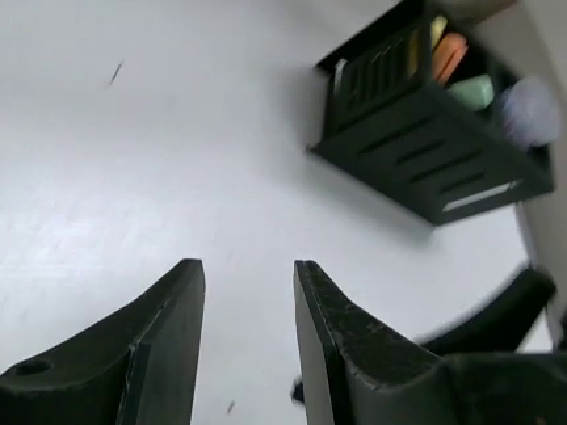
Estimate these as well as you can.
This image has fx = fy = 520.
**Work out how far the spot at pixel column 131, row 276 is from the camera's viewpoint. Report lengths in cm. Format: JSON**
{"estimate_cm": 32.4}

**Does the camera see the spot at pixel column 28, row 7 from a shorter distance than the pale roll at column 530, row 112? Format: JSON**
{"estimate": true}

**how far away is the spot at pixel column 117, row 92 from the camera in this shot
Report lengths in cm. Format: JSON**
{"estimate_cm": 35.6}

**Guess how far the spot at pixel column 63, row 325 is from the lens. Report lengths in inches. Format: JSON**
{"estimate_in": 11.4}

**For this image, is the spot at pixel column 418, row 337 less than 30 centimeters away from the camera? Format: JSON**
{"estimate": false}

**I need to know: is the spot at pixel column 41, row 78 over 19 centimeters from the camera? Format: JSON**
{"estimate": true}

